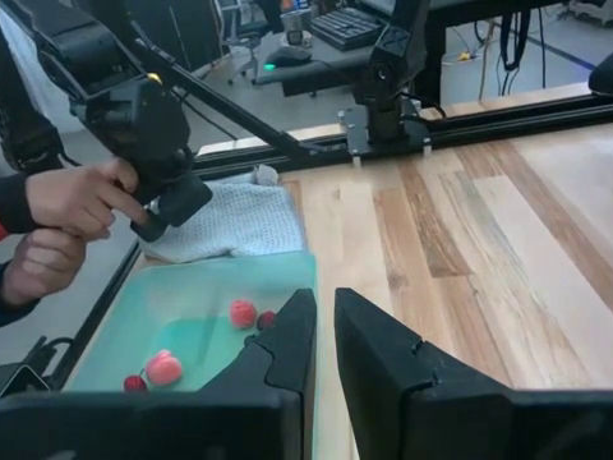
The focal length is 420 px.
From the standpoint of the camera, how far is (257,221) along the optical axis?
54.1cm

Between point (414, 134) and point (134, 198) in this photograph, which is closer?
point (134, 198)

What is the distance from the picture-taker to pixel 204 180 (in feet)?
2.262

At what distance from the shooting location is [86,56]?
32.9 centimetres

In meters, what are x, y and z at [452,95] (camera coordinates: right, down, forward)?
(1.029, -0.953, 2.981)

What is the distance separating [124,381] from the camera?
1.200 feet

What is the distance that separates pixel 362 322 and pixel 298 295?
1.9 centimetres

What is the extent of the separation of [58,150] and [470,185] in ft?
2.233

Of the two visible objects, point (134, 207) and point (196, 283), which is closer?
point (134, 207)

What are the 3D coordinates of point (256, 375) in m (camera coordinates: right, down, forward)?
(-0.008, 0.022, 0.061)

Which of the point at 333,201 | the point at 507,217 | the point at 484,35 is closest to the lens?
the point at 507,217

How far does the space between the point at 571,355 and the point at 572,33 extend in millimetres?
4597

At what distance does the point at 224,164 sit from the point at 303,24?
69.5cm

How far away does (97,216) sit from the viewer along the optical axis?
35.8 cm

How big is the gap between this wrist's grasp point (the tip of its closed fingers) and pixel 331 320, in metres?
0.302

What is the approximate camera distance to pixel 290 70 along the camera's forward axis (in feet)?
3.206

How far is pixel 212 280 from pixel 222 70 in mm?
4935

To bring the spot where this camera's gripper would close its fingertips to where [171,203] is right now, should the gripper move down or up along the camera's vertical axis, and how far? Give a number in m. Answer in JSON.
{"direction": "up", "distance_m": 0.045}

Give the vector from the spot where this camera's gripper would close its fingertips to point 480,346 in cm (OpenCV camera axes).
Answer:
(14.0, 7.8, 24.2)

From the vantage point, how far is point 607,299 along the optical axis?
0.370 meters

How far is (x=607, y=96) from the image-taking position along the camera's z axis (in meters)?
0.655

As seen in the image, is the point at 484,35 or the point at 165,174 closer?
the point at 165,174

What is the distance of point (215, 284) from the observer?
0.419 metres

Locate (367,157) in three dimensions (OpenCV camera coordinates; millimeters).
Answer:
(94, -113, 655)

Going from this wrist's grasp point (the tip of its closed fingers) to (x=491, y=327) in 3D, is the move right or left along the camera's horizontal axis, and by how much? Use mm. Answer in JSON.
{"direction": "right", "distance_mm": 154}

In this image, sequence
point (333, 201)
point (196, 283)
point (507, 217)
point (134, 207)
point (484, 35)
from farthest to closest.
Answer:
point (484, 35), point (333, 201), point (507, 217), point (196, 283), point (134, 207)

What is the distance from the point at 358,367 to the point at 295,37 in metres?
1.232
